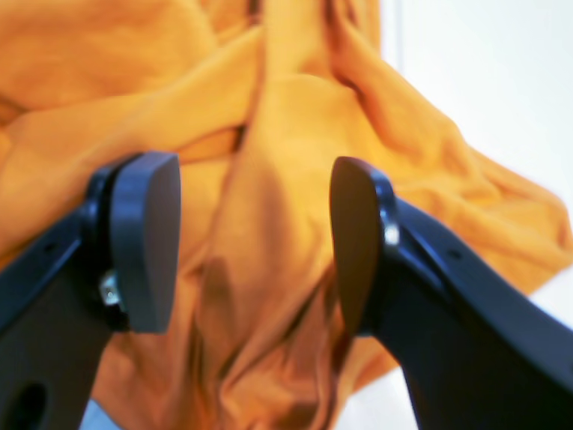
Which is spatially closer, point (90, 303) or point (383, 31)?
point (90, 303)

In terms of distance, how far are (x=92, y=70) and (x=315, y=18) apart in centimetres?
11.3

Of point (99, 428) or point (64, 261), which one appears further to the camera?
point (99, 428)

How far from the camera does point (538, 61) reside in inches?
8.83

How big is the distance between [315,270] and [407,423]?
3.46 inches

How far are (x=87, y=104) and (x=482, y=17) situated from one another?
21.5 centimetres

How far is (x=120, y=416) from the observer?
18.5cm

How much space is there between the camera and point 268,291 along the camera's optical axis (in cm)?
17.8

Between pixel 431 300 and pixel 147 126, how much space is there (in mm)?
145

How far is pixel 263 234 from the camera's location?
7.11 inches

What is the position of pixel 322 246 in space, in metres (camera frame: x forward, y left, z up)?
(0.179, -0.015, -0.014)

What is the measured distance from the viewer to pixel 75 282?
0.254 ft

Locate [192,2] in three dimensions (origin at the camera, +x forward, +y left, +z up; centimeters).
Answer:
(19.4, 4.5, 10.1)

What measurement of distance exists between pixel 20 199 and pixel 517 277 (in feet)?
0.78

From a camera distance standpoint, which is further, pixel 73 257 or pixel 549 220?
pixel 549 220

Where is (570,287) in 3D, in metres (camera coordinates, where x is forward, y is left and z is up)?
(0.203, -0.132, -0.034)

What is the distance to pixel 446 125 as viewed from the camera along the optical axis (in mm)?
207

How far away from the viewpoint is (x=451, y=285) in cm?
7.2

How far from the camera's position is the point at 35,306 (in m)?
0.07

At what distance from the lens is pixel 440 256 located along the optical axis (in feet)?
0.26

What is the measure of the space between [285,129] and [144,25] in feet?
0.28
